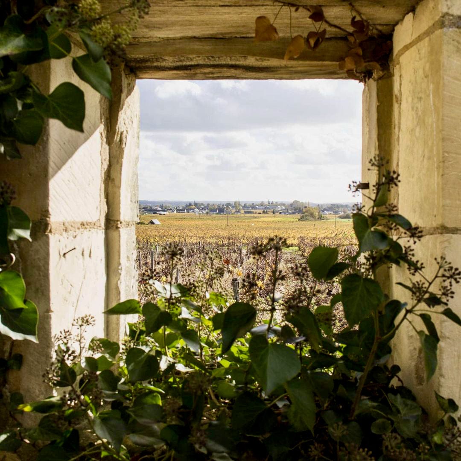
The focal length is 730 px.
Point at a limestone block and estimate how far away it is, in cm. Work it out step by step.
Position in the image: (77, 278)
Edge pixels: (79, 230), (88, 338)
Span in pixels = √((88 - 79)² + (338 - 230)²) = 108 px
Physical span ≈ 27.5 cm
Distance from the camera = focal length · physical span / span in pixels = 730 · 27.5 / 108 = 185.9 cm
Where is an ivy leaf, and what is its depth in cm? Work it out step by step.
Position in the image: (272, 363)
Edge pixels: (252, 338), (288, 380)
Span in pixels = √((288 - 252)² + (380 - 338)²) = 55 px
Physical span ≈ 11.4 cm
Distance from the camera = focal length · physical span / span in pixels = 730 · 11.4 / 55 = 151.3 cm
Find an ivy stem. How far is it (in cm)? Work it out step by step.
Position in the image: (367, 365)
Edge pixels: (351, 418), (376, 310)
Span in pixels = √((376 - 351)² + (418 - 310)²) = 111 px
Physical span ≈ 24.6 cm
Distance from the camera = focal length · physical span / span in pixels = 730 · 24.6 / 111 = 161.8 cm
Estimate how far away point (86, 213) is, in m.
1.901
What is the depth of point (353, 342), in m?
1.752
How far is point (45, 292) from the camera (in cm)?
173.1
